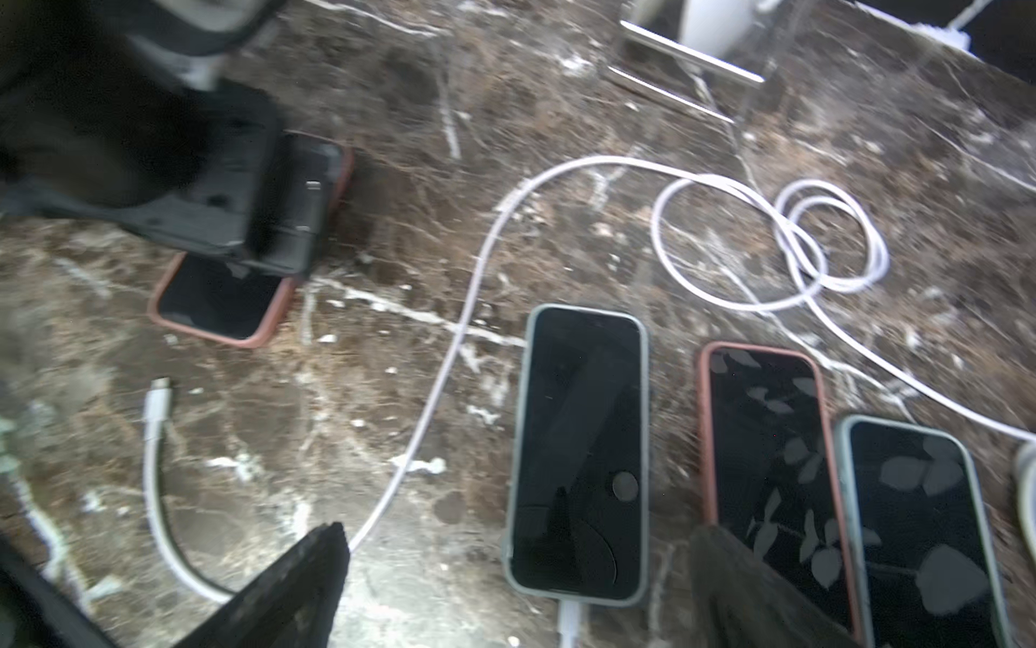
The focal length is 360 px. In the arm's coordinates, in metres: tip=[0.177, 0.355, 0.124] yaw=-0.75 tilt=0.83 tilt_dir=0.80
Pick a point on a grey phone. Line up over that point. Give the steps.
Grey phone: at (583, 448)
Where the gripper would land: (511, 510)
Error right in the image ≈ 0.040 m
Error up in the image ≈ 0.030 m
Image right, in the arm's axes = (cos(yaw), sin(yaw)) = (cos(-0.75), sin(-0.75)) = (0.732, -0.682)
Image up, in the arm's axes = (-sin(yaw), cos(yaw)) = (0.682, 0.732)
Move = error right * image right + error up * image up = 0.040 * (0.732, -0.682) + 0.030 * (0.682, 0.732) = (0.050, -0.005) m
Goal = tip + move = (0.177, 0.355) + (0.050, -0.005) = (0.227, 0.350) m
Distance to move = sqrt(0.050^2 + (-0.005)^2) = 0.050 m
Already lined up (within 0.02 m)? 0.050 >= 0.02, so no
